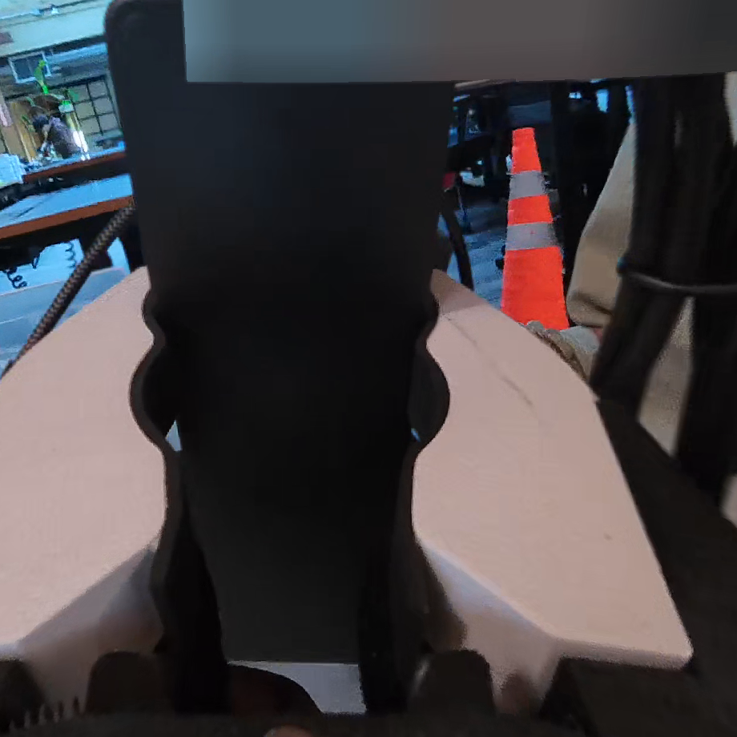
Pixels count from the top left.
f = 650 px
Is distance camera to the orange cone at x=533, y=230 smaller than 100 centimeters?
nope
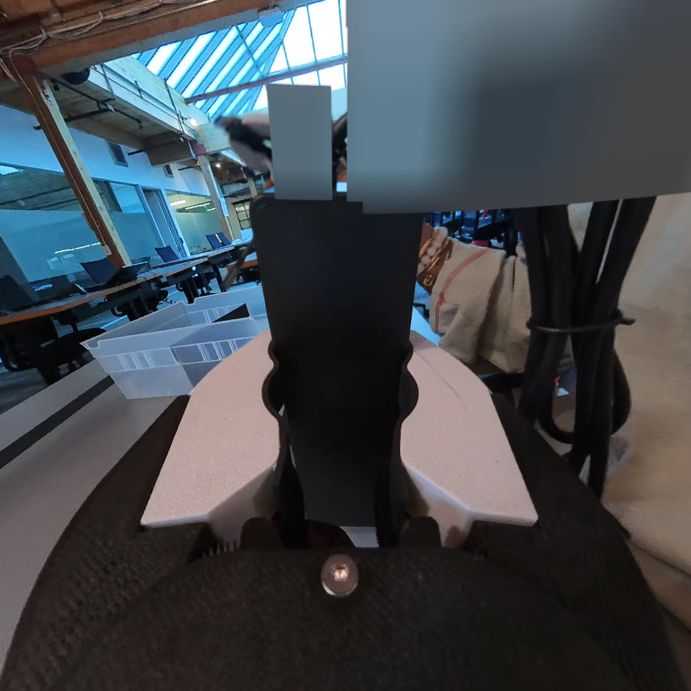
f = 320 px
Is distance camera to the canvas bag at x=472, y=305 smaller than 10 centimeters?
nope
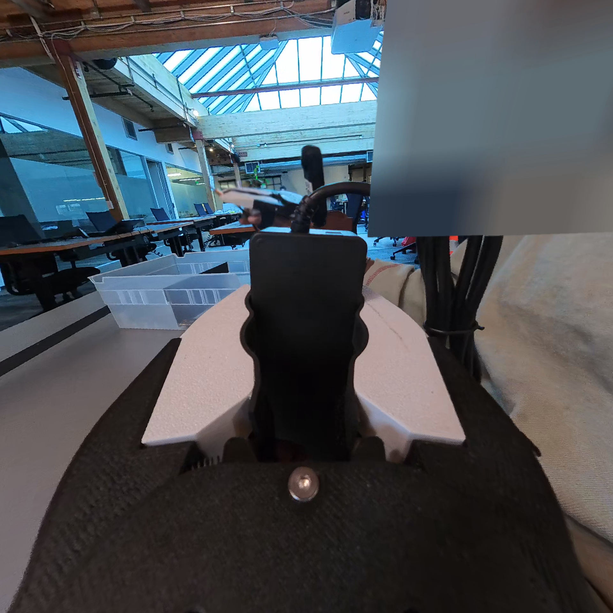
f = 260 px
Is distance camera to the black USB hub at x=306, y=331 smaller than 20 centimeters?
yep
